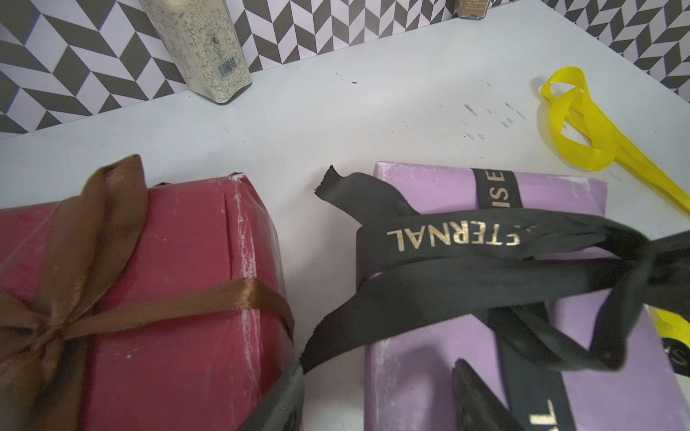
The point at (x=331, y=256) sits 196 millimetres from the camera.
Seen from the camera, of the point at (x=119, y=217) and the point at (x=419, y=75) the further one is the point at (x=419, y=75).
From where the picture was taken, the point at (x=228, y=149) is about 245 millimetres away.
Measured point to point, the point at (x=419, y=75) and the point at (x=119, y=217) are 340 millimetres apart.
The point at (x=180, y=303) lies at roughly 95 millimetres from the camera.
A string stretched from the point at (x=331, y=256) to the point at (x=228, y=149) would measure 156 millimetres.
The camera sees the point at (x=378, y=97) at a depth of 298 millimetres.
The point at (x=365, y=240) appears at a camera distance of 124 millimetres.
